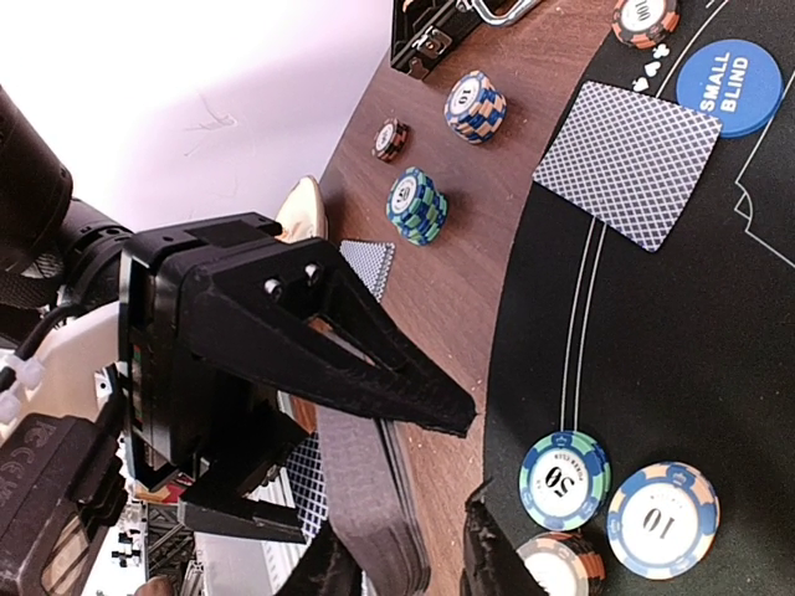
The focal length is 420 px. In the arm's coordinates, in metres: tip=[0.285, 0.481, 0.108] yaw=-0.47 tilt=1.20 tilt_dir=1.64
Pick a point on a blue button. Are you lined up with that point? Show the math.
Blue button: at (729, 81)
Spot straight below the gripper: (585, 502)
Gap right in the image ~ 0.114 m
Gap up in the image ~ 0.133 m
Image right, in the arm's axes = (cos(yaw), sin(yaw)) = (cos(-0.47), sin(-0.47)) = (0.892, -0.453)
Image up, in the arm's axes = (-sin(yaw), cos(yaw)) = (0.453, 0.892)
Move = gap right * image right + gap up * image up = 0.114 * (0.892, -0.453) + 0.133 * (0.453, 0.892) = (0.162, 0.067) m
Target = tip + move = (0.285, 0.481) + (0.162, 0.067) = (0.447, 0.548) m
Distance to move = sqrt(0.162**2 + 0.067**2) = 0.175 m
Lined up (within 0.02 m)? 0.175 >= 0.02, so no
